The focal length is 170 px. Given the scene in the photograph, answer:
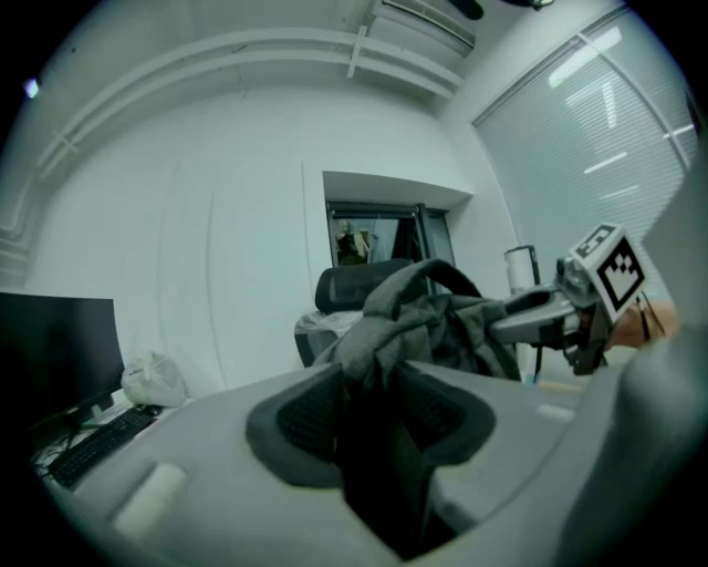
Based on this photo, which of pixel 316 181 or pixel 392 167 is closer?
pixel 316 181

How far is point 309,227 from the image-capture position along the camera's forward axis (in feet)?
2.33

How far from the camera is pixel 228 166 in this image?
0.62 meters

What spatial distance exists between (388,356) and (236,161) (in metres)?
1.08

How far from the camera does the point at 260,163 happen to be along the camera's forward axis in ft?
2.20

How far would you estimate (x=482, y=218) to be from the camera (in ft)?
3.45

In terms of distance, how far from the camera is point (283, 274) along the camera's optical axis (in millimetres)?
669

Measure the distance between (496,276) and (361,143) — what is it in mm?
1288

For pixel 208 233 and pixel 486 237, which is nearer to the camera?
pixel 208 233

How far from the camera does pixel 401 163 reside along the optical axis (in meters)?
0.90

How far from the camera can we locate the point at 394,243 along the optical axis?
1.50 metres

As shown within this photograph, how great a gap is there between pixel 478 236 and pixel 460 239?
181mm

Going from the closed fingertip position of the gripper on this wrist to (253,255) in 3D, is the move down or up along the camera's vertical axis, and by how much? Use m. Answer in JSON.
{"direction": "up", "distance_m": 0.168}

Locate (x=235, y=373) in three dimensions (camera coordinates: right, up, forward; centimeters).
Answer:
(-53.2, -39.7, 57.0)

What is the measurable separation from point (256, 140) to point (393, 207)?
978 mm

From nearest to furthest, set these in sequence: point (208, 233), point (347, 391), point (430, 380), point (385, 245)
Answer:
1. point (430, 380)
2. point (347, 391)
3. point (208, 233)
4. point (385, 245)

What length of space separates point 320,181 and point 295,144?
296mm

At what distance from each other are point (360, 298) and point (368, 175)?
2.307 ft

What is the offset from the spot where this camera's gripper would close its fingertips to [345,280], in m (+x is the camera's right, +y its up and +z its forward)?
(-0.050, 0.058, 0.443)

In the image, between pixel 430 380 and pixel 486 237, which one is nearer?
pixel 430 380

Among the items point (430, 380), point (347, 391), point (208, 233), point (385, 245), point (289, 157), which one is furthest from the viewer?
point (385, 245)

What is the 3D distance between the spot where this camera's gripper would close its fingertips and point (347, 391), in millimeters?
28

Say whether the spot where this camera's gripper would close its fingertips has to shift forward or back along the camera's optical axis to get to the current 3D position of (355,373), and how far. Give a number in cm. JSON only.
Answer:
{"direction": "back", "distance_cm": 1.9}

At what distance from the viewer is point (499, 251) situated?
97.3cm

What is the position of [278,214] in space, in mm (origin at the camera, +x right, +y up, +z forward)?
(-363, 307, 682)

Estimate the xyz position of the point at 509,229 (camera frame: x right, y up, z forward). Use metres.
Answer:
(1.019, 0.354, 0.872)

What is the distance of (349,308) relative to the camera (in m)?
0.54
